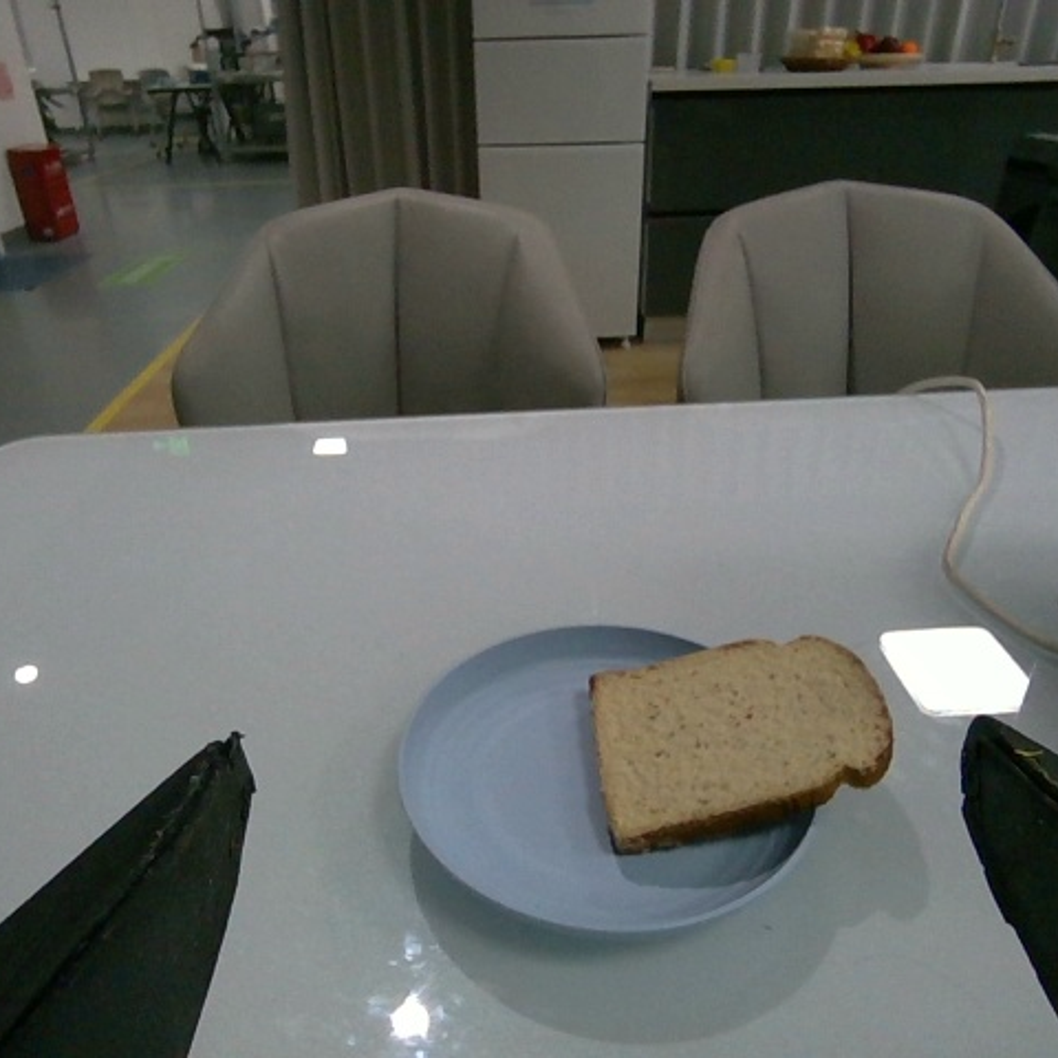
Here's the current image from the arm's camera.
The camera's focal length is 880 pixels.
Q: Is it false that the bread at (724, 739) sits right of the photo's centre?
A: No
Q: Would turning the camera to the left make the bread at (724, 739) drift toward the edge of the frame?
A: Yes
